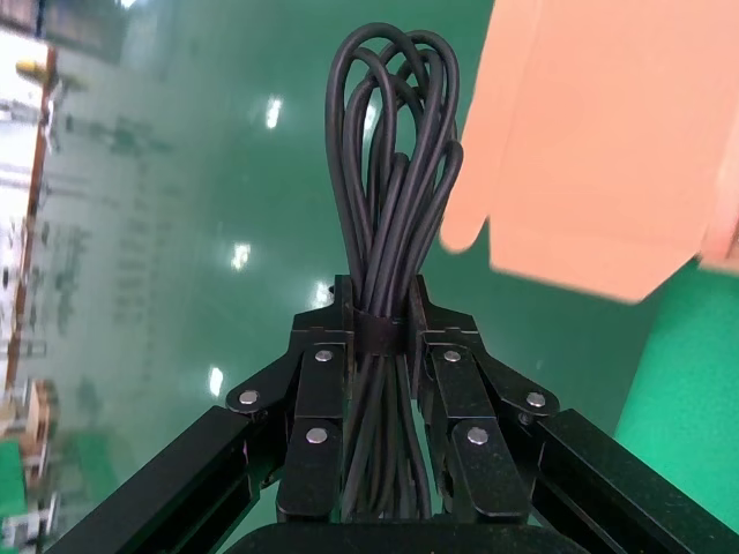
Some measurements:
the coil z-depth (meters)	0.153
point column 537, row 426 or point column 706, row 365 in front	point column 537, row 426
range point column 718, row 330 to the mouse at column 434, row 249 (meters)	Mouse not found.
